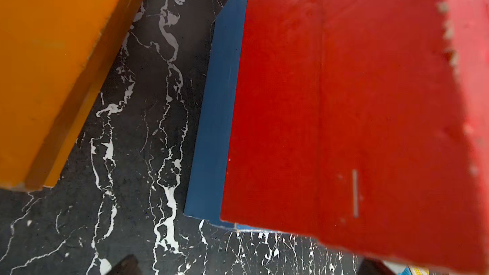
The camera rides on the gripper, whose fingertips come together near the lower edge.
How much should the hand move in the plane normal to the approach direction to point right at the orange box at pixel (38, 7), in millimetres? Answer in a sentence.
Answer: Move the gripper 101 millimetres to the left and 92 millimetres up.
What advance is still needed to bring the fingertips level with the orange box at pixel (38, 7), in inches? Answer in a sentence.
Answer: Counting only the direction the gripper points, the orange box at pixel (38, 7) is ahead of the jaw tips by 2.3 inches.
